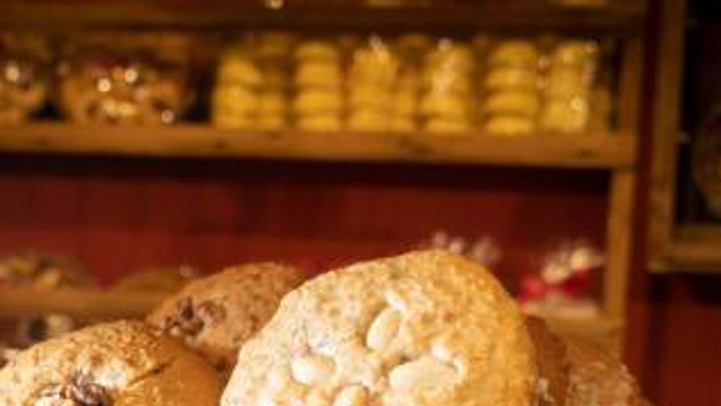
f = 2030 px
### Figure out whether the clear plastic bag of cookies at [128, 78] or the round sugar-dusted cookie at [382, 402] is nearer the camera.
The round sugar-dusted cookie.

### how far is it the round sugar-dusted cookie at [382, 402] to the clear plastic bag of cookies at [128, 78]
About 1.115 meters.

